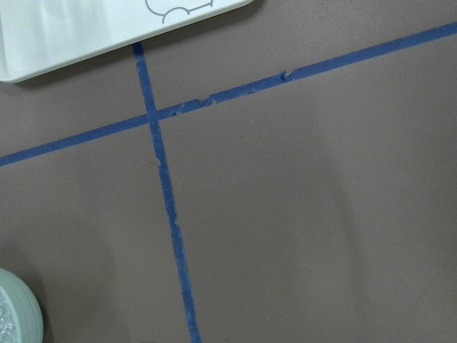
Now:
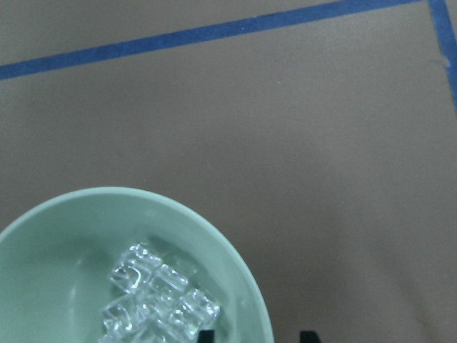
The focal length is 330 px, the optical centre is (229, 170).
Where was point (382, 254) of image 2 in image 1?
[125, 278]
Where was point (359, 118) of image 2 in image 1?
[113, 199]
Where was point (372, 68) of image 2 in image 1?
[119, 168]
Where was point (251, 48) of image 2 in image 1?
[56, 160]
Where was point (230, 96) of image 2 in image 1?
[46, 190]
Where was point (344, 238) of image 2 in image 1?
[106, 270]
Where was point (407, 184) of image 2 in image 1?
[137, 236]
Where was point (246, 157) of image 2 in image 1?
[55, 226]
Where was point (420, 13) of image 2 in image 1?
[145, 132]
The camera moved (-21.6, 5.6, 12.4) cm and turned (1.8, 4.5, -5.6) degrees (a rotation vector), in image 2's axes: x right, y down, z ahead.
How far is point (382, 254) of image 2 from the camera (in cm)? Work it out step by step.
Same point in image 1: (125, 278)
Lens distortion: small
With the camera's turn undone = (125, 278) rotated by (-1.8, -4.5, 5.6) degrees = (83, 281)
Disparity in x = 83 - 382 = -299 px
Pixels from centre = 83 - 229 = -146 px
Depth = (focal length × move right - pixels from centre × move ahead) / disparity = (330 × (-21.6) - (-146) × 12.4) / (-299) = (-7128 - (-1810.4)) / (-299) = -5317.6 / (-299) = 17.8 cm
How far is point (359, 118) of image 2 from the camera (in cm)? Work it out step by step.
Same point in image 1: (113, 199)
Lens distortion: small
With the camera's turn undone = (113, 199) rotated by (-1.8, -4.5, 5.6) degrees = (80, 197)
Disparity in x = 80 - 359 = -279 px
Pixels from centre = 80 - 229 = -149 px
Depth = (focal length × move right - pixels from centre × move ahead) / disparity = (330 × (-21.6) - (-149) × 12.4) / (-279) = (-7128 - (-1847.6)) / (-279) = -5280.4 / (-279) = 18.9 cm
